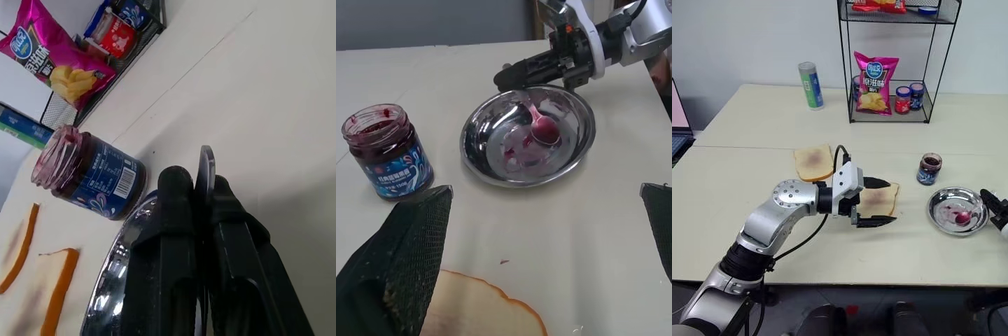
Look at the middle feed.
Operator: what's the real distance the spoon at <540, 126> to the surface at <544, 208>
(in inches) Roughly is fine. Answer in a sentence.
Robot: The direct distance between the spoon at <540, 126> and the surface at <544, 208> works out to 4in.
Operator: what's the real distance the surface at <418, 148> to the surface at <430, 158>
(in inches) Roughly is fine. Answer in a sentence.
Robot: The direct distance between the surface at <418, 148> and the surface at <430, 158> works out to 2in.
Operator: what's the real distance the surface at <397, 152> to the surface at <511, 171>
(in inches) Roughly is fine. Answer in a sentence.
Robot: The direct distance between the surface at <397, 152> and the surface at <511, 171> works out to 4in.
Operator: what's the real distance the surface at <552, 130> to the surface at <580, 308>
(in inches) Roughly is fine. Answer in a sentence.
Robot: The direct distance between the surface at <552, 130> and the surface at <580, 308> works out to 7in.
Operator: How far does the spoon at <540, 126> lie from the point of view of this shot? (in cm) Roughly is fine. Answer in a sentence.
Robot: Along the camera's viewing axis, the spoon at <540, 126> is 31cm out.
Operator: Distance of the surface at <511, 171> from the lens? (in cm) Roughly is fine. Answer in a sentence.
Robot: The distance from the camera to the surface at <511, 171> is 28cm.
